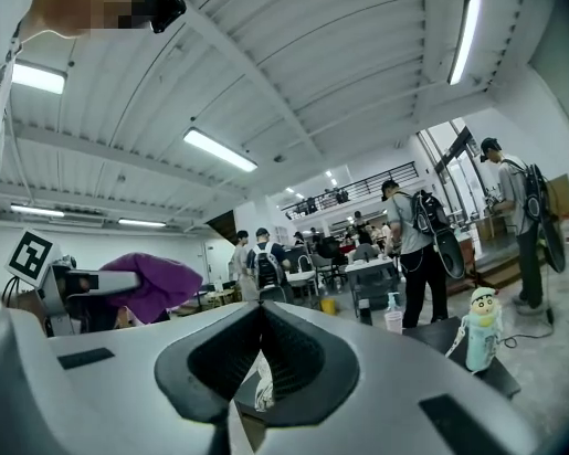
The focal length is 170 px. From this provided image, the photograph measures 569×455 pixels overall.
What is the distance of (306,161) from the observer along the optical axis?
3135 millimetres

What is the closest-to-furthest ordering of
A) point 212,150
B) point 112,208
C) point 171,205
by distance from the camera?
point 212,150
point 112,208
point 171,205

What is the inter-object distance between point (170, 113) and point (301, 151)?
2.142 m

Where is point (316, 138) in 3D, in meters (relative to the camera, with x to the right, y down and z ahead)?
(0.556, -1.455, 2.581)

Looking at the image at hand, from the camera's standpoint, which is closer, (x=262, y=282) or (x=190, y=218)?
(x=262, y=282)

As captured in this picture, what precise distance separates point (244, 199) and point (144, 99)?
9.401 ft

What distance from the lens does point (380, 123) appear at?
246.4 cm

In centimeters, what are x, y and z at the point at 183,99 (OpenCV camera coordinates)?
(-99.5, -132.4, 127.4)

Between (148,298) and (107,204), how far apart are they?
157.81 inches

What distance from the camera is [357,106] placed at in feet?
6.612

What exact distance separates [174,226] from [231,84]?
4020mm

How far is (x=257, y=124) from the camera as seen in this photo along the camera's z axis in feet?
6.472

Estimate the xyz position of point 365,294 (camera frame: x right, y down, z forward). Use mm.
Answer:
(1318, 1073, 2557)

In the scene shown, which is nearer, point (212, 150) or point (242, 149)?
point (212, 150)

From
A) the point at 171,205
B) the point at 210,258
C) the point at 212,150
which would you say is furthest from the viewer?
the point at 210,258

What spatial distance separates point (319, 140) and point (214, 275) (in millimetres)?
4023

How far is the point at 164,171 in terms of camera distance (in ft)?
6.810

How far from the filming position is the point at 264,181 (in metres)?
3.537

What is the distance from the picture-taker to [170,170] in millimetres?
2172

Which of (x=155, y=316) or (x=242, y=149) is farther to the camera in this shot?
(x=242, y=149)

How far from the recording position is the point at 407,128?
2.388 meters

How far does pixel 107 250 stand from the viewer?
2.890 metres

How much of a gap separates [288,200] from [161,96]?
11.133ft
